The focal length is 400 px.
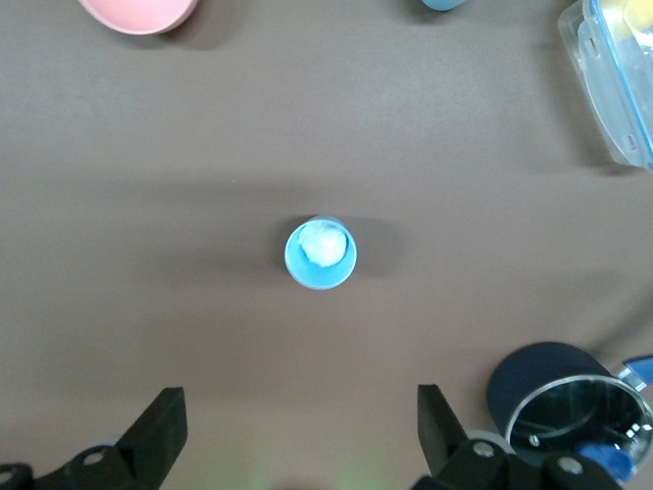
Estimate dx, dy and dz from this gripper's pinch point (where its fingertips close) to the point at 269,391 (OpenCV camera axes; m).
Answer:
(-0.074, 0.148, 0.400)

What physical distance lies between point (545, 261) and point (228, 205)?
0.404 meters

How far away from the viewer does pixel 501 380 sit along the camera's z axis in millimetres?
516

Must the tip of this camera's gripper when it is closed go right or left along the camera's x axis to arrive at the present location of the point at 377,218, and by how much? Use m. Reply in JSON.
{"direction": "right", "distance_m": 0.070}

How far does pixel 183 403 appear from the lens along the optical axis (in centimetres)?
15.4

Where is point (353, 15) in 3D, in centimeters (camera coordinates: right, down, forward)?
(2.7, -25.2, 42.8)

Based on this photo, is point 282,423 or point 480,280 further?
point 282,423

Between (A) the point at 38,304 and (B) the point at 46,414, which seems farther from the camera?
(B) the point at 46,414

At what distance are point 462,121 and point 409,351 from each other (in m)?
0.302

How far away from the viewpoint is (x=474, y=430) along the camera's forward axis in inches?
22.34

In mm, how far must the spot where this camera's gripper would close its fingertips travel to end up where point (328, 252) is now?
325

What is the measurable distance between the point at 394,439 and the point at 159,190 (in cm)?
47.6

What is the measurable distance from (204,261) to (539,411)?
1.574 feet

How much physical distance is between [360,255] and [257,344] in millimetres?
190

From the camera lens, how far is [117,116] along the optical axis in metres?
0.469

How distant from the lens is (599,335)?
0.518m

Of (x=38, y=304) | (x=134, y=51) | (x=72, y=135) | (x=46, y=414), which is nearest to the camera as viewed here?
(x=134, y=51)

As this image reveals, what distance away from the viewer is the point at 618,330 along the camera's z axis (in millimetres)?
515

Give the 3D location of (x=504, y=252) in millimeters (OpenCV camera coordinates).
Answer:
(220, 8, 493)

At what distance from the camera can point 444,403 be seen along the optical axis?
13.1 cm

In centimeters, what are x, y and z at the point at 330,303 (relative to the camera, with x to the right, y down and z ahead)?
(0.1, 7.5, 52.3)

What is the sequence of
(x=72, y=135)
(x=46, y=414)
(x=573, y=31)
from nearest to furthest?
(x=573, y=31), (x=72, y=135), (x=46, y=414)

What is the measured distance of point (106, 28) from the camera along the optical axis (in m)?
0.443

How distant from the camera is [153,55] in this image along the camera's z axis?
44.8cm

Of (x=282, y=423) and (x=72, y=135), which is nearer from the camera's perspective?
(x=72, y=135)

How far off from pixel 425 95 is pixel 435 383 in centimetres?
37.8

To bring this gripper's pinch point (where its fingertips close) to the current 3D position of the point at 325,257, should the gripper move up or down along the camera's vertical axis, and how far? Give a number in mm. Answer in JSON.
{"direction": "up", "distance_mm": 46}
